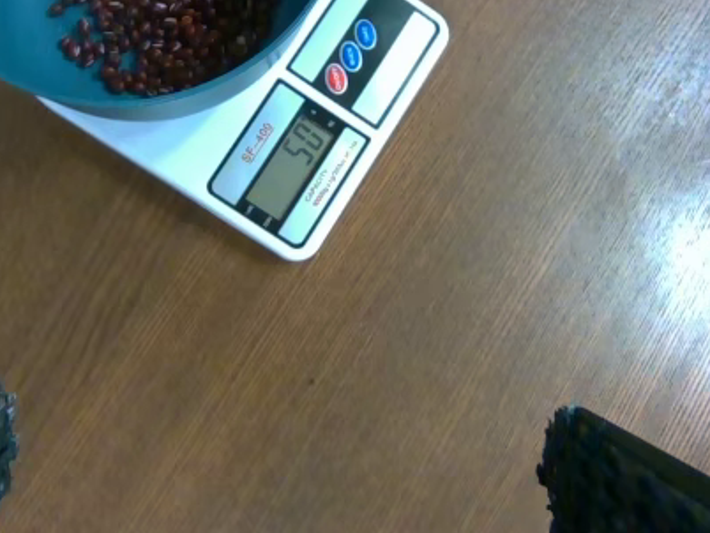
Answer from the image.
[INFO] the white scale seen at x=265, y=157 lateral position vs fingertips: 1.1 cm left
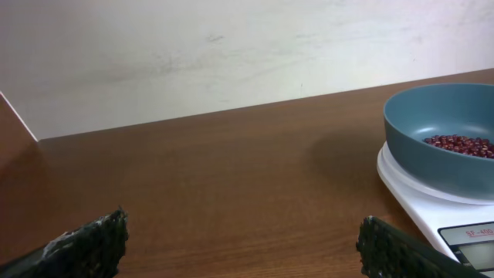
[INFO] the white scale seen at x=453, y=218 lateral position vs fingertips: 20.5 cm right
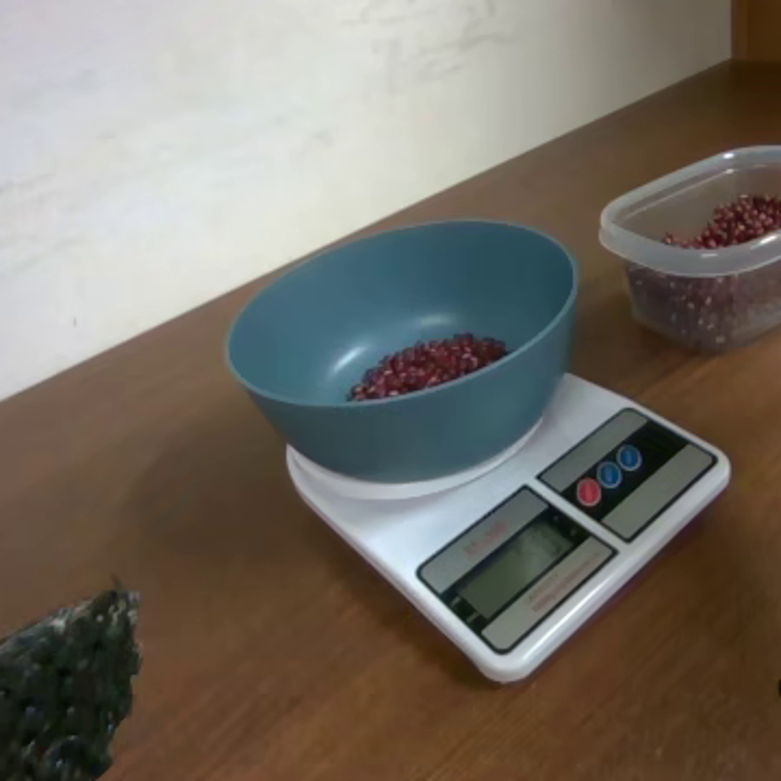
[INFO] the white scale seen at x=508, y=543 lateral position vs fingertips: 1.5 cm right
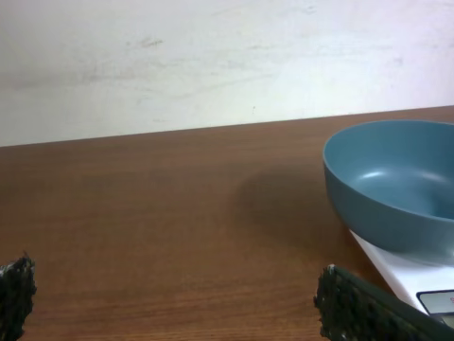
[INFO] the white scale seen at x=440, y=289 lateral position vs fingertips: 20.8 cm right
